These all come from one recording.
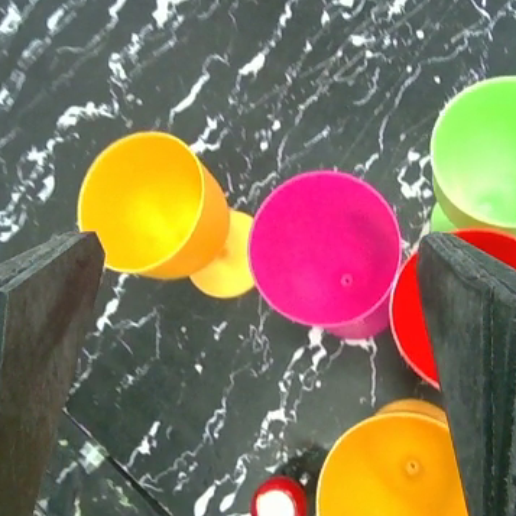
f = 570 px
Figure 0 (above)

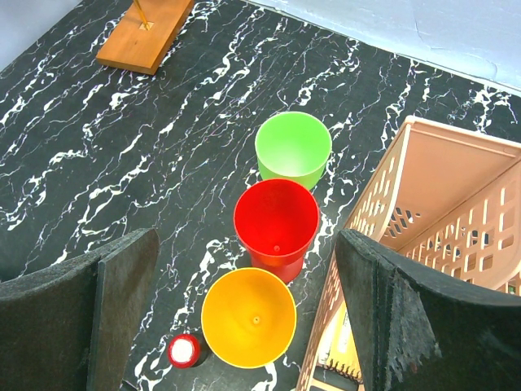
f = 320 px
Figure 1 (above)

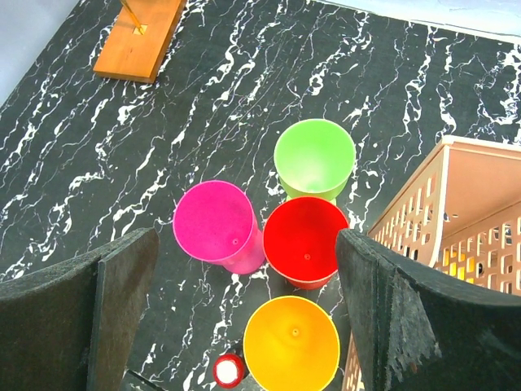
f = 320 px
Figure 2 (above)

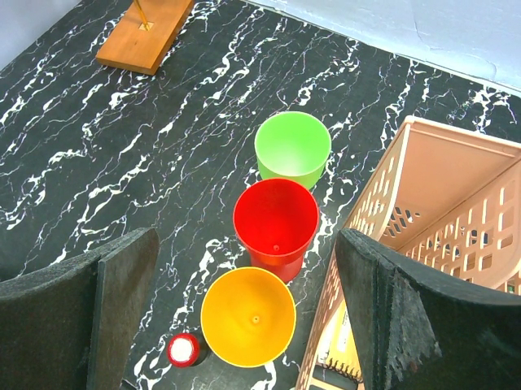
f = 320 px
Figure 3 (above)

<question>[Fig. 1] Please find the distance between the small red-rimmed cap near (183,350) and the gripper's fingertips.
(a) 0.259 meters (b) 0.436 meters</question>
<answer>(a)</answer>
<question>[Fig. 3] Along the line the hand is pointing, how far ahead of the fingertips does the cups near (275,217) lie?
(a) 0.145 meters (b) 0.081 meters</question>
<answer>(a)</answer>
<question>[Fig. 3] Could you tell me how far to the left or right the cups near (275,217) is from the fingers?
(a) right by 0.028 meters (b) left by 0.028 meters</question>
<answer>(a)</answer>
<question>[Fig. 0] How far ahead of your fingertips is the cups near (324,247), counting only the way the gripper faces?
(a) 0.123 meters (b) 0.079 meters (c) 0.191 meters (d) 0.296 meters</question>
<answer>(a)</answer>
